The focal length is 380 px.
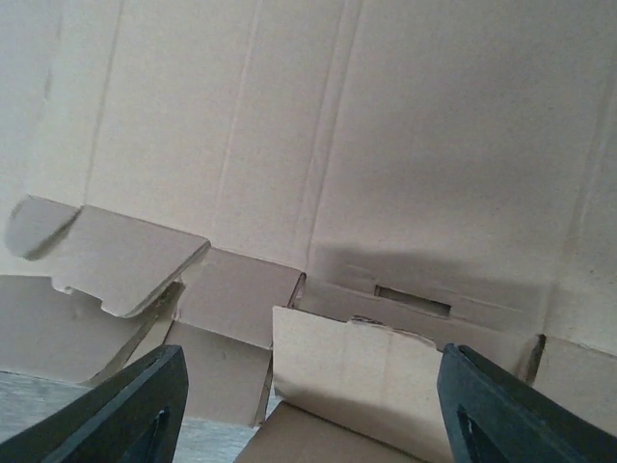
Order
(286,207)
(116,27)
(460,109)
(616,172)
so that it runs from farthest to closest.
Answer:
(116,27) → (286,207) → (460,109) → (616,172)

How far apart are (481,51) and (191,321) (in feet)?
0.503

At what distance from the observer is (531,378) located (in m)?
0.124

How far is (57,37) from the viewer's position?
0.749ft

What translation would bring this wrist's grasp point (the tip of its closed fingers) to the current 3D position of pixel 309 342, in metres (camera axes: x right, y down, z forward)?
(0.000, 0.007, 0.044)

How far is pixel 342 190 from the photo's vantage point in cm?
15.8

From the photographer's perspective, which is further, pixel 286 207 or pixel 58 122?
pixel 58 122

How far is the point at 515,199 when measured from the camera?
13.3cm

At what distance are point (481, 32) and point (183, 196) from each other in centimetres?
14.5

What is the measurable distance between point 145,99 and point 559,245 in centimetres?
19.8

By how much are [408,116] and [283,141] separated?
0.177ft

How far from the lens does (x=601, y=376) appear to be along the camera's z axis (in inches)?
4.55

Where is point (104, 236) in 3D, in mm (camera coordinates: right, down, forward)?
(-103, 3, 191)

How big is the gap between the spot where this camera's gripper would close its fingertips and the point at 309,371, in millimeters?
50

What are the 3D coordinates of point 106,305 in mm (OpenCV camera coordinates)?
(-90, 33, 167)

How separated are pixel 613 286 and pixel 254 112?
0.498ft

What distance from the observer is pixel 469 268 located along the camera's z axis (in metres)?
0.138

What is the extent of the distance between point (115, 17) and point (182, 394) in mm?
207

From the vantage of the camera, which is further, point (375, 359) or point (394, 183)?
point (394, 183)

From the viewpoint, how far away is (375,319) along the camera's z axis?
0.150m

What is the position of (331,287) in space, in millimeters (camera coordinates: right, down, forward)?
(10, 24, 159)

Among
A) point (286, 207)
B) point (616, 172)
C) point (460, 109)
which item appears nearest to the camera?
point (616, 172)

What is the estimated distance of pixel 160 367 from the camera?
0.084 metres

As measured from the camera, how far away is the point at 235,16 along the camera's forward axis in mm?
176

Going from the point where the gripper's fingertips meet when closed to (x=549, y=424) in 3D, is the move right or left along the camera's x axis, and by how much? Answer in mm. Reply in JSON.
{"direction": "right", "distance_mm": 36}

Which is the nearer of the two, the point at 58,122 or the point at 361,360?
the point at 361,360

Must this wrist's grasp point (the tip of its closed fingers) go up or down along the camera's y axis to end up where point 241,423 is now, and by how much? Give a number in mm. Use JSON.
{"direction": "down", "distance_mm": 37}
